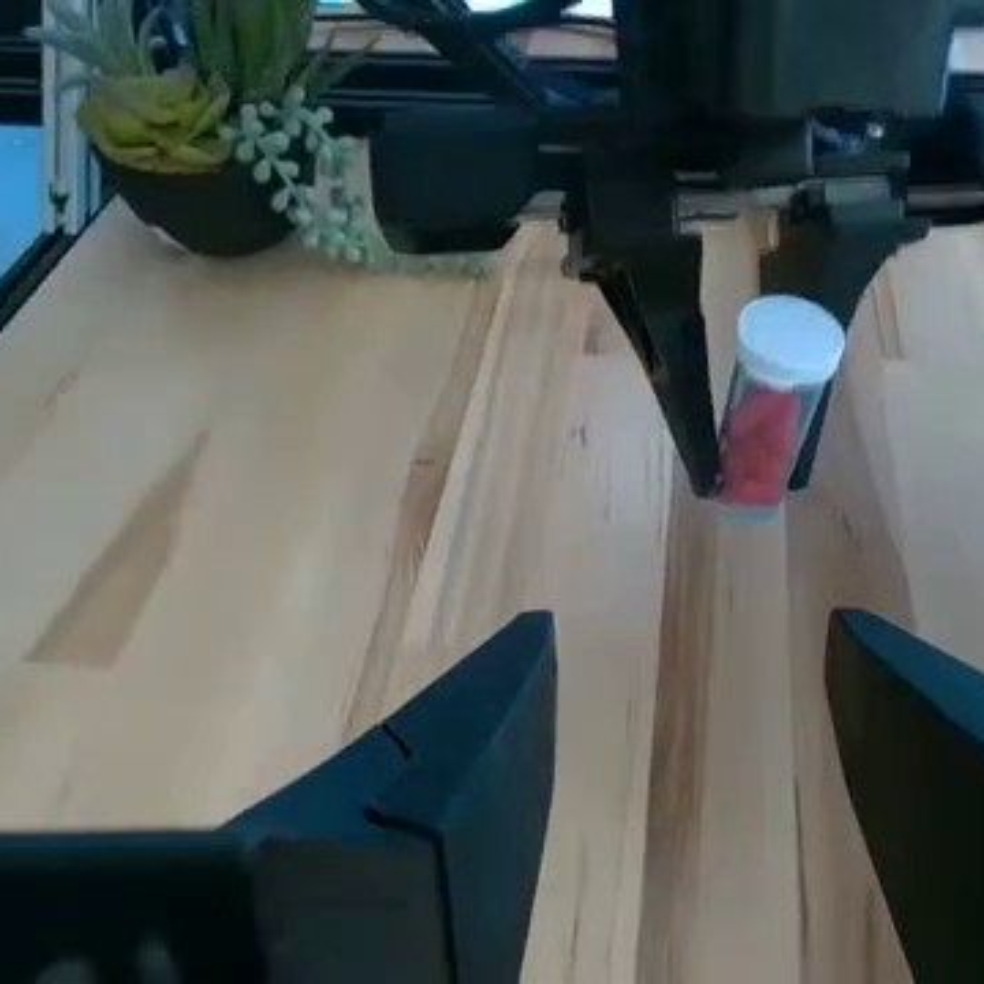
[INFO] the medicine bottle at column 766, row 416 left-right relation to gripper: right
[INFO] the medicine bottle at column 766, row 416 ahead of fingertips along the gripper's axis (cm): 12
